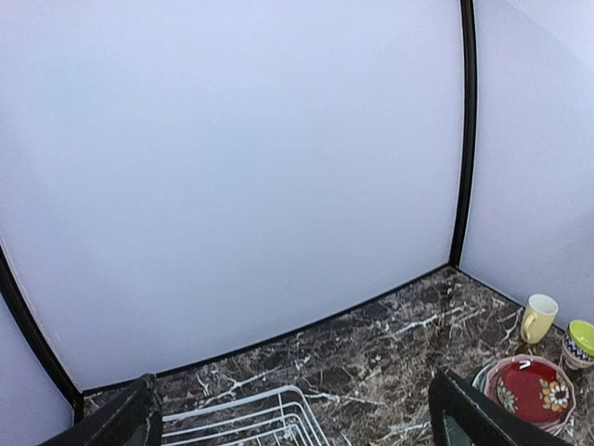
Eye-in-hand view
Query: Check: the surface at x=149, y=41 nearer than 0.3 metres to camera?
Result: No.
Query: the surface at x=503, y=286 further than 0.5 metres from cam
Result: Yes.
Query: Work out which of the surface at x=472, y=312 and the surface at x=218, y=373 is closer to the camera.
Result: The surface at x=218, y=373, it seems.
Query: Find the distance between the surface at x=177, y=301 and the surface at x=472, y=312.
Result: Just about 0.729 metres.
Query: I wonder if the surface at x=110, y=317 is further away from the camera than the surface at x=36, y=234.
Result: Yes.
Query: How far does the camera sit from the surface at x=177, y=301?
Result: 0.613 metres from the camera.
